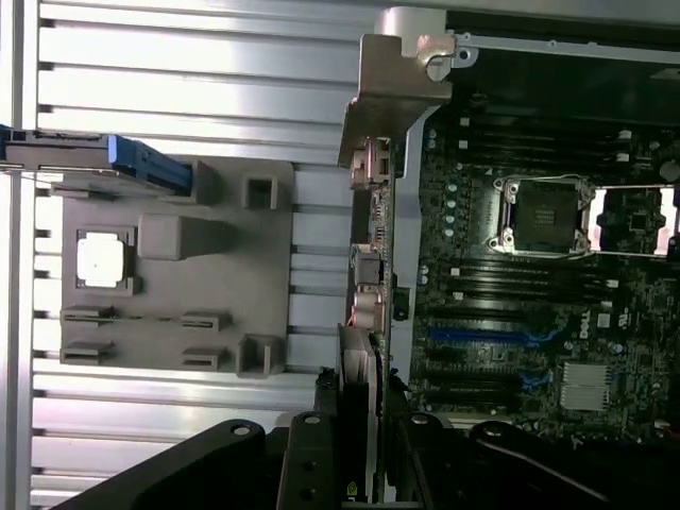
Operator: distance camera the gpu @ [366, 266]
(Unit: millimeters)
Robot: approx. 146 mm
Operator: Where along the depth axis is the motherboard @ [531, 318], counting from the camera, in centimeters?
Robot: approx. 39.7 cm
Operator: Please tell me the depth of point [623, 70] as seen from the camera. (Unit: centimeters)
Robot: approx. 26.2 cm
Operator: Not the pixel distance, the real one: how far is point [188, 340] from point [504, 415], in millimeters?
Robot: approx. 315 mm
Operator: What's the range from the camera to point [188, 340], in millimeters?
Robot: approx. 407 mm
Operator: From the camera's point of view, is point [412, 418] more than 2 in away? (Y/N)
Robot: Y
